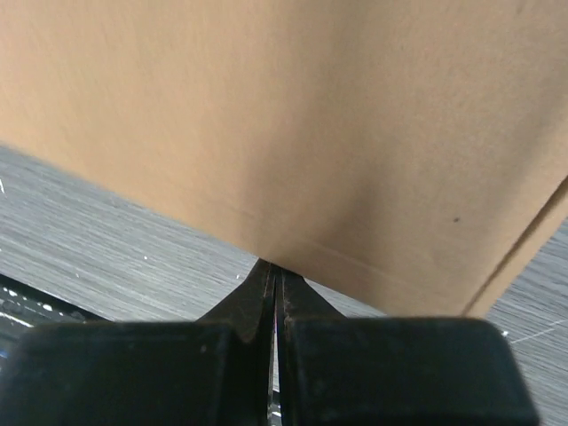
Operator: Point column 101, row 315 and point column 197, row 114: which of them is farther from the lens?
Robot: Point column 101, row 315.
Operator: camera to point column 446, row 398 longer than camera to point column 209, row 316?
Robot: No.
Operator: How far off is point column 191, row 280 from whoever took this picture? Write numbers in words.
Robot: Eight inches.
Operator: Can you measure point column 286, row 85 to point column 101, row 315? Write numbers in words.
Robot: Eight inches.
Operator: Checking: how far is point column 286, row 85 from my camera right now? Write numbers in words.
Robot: Four inches.
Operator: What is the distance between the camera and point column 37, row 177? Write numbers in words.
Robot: Eight inches.
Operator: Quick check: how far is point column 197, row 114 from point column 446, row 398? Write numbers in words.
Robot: Four inches.
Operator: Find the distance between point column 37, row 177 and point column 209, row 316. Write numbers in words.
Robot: Seven inches.
